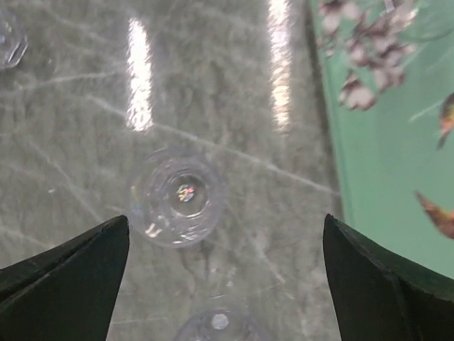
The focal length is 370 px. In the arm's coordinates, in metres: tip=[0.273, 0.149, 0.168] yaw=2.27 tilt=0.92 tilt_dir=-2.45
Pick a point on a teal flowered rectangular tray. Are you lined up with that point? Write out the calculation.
Teal flowered rectangular tray: at (432, 150)
Going straight down, the gripper lands at: (230, 211)
Error right in the picture: about 0.164 m
Error up in the picture: about 0.049 m
Picture right, in the arm's axes = (cos(yaw), sin(yaw)) = (cos(2.27), sin(2.27)) = (-0.644, 0.765)
Picture up, in the arm's axes = (-sin(yaw), cos(yaw)) = (-0.765, -0.644)
Move = error right * picture right + error up * picture up = 0.164 * (-0.644, 0.765) + 0.049 * (-0.765, -0.644) = (-0.143, 0.094) m
Goal = tip + move = (0.273, 0.149) + (-0.143, 0.094) = (0.130, 0.243) m
Distance to move = sqrt((-0.143)^2 + 0.094^2) = 0.171 m
Lined up (within 0.02 m)? 0.171 >= 0.02, so no
